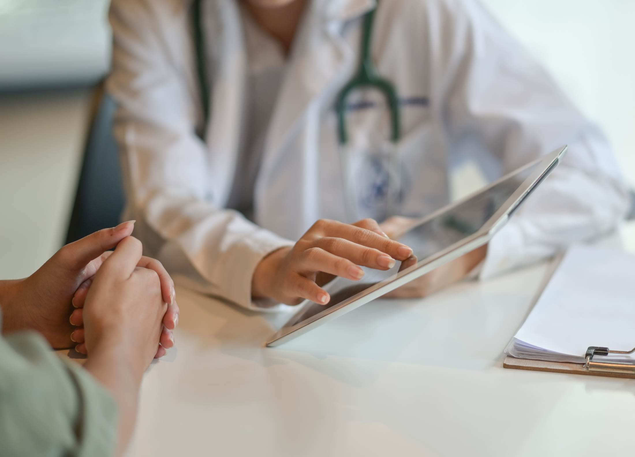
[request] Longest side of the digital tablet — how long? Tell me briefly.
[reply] Around 259 millimetres long.
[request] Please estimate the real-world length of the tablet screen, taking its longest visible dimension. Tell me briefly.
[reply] Probably 230 millimetres.
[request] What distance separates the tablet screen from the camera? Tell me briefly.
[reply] Approximately 703 millimetres.
